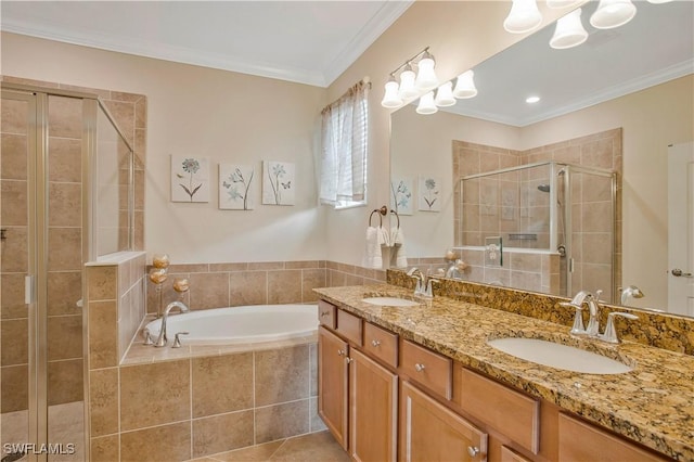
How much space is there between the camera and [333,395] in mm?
1935

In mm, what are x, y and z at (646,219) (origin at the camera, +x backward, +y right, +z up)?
(-1109, 950, 36)

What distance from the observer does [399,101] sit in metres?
2.22

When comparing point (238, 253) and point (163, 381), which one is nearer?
point (163, 381)

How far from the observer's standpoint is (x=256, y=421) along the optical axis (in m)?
2.12

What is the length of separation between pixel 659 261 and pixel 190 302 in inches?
118

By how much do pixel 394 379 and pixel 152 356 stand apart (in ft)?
4.66

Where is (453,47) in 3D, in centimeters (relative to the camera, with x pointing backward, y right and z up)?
(-189, 58, 99)

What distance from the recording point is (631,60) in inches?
45.5

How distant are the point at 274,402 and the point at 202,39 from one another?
2716 mm

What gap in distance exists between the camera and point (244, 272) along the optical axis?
10.4 feet

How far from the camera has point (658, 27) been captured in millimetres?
1098

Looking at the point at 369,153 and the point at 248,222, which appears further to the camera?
the point at 248,222

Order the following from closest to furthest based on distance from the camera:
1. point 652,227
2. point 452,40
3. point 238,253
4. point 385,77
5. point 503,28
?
point 652,227 → point 503,28 → point 452,40 → point 385,77 → point 238,253

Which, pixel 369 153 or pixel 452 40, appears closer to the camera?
pixel 452 40

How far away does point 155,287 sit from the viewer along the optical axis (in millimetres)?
2857

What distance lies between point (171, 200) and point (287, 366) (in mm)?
1706

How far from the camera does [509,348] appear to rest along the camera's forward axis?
46.8 inches

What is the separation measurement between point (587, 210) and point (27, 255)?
8.19 ft

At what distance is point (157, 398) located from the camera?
1.93 meters

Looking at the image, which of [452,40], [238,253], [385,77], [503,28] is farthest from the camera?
[238,253]

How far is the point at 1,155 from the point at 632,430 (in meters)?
2.69

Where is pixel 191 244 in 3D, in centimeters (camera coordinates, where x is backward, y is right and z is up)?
(-299, -133, -12)
